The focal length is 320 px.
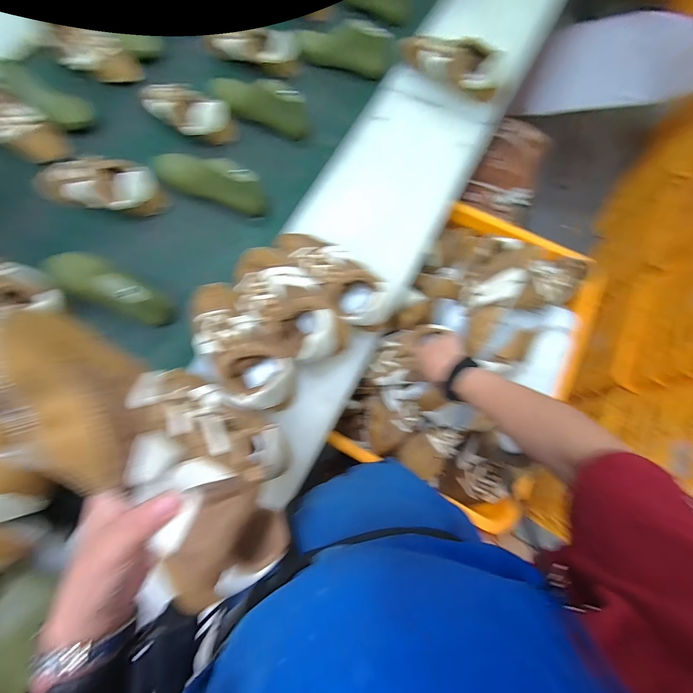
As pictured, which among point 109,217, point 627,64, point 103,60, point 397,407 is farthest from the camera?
point 627,64

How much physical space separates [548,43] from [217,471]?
1716 millimetres

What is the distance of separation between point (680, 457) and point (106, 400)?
3.194 ft

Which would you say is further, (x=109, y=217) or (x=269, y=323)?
(x=109, y=217)

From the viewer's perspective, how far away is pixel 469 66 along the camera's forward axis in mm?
661

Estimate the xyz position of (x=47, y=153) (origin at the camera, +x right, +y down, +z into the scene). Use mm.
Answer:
(-669, -432, 723)

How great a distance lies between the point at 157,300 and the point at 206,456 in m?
0.450

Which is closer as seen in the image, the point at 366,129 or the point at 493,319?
the point at 493,319

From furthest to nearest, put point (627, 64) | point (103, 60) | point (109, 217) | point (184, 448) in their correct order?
point (627, 64) → point (103, 60) → point (109, 217) → point (184, 448)

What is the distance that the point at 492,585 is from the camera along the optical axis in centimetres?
18.1

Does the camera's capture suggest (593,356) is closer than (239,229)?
No

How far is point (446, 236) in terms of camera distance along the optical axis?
0.807 meters

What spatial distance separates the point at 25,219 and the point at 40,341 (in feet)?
2.355

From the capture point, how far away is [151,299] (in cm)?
54.3

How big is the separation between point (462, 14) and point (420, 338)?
3.018 ft

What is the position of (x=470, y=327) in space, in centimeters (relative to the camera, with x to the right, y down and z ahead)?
(21.3, -3.2, 55.4)

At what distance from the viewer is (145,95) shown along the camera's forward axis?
68.6 centimetres

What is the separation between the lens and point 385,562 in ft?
0.648

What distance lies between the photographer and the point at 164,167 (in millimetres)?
631

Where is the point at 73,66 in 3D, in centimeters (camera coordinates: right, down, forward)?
(-65.0, -66.9, 76.9)

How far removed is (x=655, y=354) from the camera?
33.82 inches

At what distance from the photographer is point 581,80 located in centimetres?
107.1

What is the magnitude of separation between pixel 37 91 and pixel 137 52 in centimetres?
24.4
